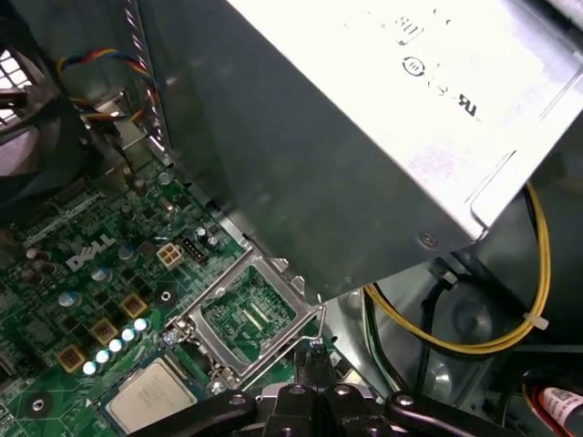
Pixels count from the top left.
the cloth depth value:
Cloth not visible
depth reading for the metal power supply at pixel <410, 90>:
0.092 m
